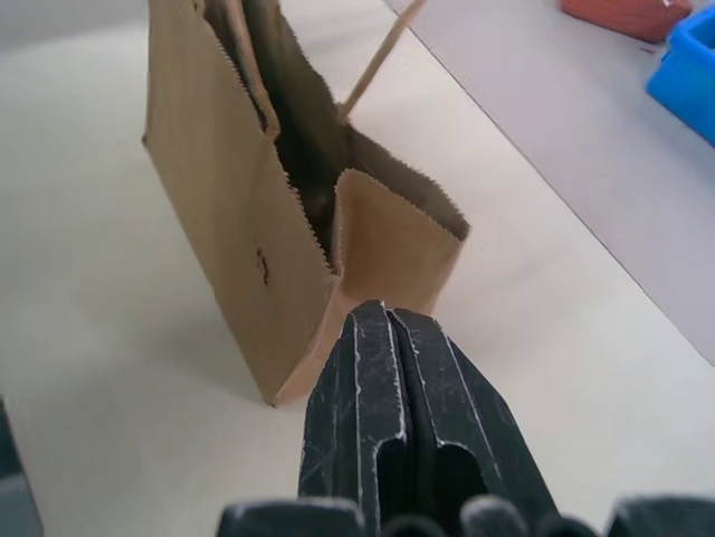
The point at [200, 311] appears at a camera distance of 0.268 m.
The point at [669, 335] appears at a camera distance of 0.318 m.
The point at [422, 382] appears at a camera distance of 0.065 m.
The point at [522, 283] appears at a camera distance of 0.314 m.
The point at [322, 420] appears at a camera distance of 0.061 m.
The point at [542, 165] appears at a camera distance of 0.367 m.
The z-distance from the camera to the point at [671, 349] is 0.313 m.
